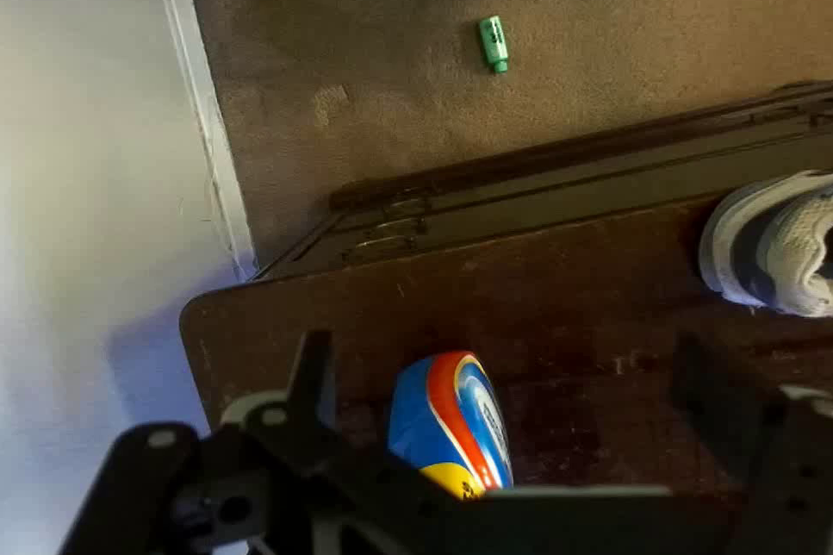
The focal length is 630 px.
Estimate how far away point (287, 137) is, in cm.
125.7
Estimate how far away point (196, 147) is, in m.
1.188
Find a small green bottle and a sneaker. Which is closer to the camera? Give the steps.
Small green bottle: pixel (492, 34), depth ≈ 115.4 cm
Sneaker: pixel (817, 240), depth ≈ 37.6 cm
Compare the depths: 37.6 < 115.4
Closer to the camera: sneaker
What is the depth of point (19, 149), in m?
0.722
